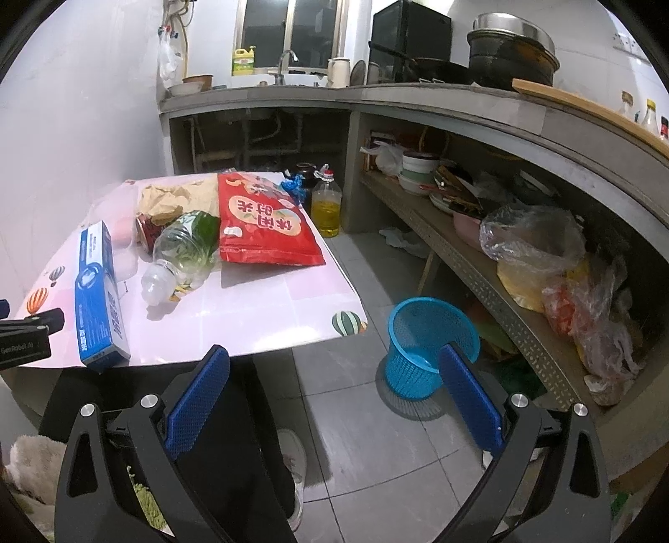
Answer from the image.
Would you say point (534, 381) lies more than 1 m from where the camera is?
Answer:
No
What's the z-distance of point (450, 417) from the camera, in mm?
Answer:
610 mm
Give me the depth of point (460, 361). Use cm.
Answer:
9.1 cm
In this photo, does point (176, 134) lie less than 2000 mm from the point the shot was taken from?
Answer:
Yes
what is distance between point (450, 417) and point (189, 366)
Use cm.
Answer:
70.5 cm
